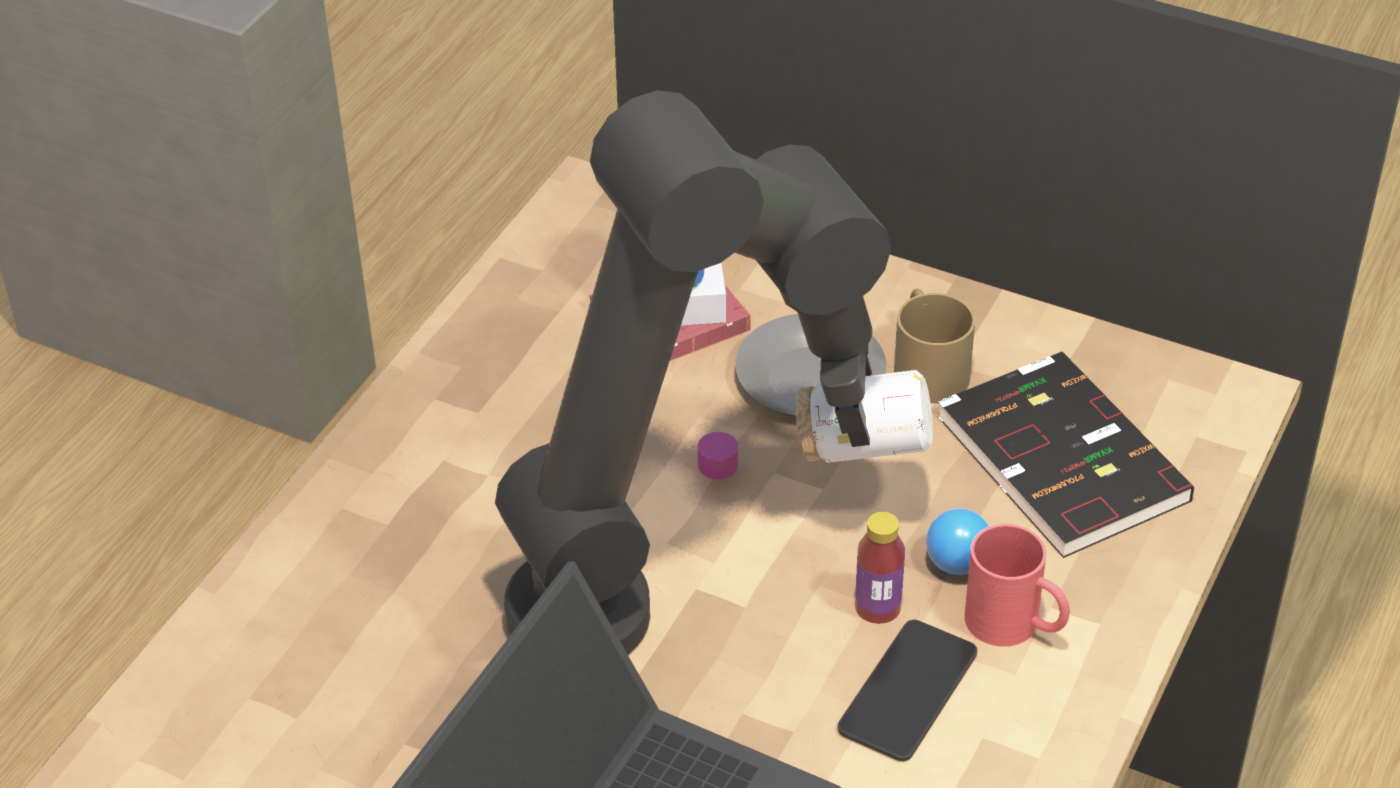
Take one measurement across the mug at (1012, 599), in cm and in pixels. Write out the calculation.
Actual size ≈ 11.5 cm
Opposite edges: (989, 527), (1025, 640)
Size in pixels = sqrt((1025 - 989)^2 + (640 - 527)^2) = 119 px
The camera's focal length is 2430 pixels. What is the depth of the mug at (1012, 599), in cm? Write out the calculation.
Distance from the camera = focal length * actual size / size in pixels = 2430 * 11.5 / 119 = 234.8 cm
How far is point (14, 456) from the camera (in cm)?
390.7
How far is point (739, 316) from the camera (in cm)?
269.2
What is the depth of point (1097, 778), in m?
2.259
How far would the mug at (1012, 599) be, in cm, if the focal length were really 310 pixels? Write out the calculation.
Distance from the camera = focal length * actual size / size in pixels = 310 * 11.5 / 119 = 30.0 cm
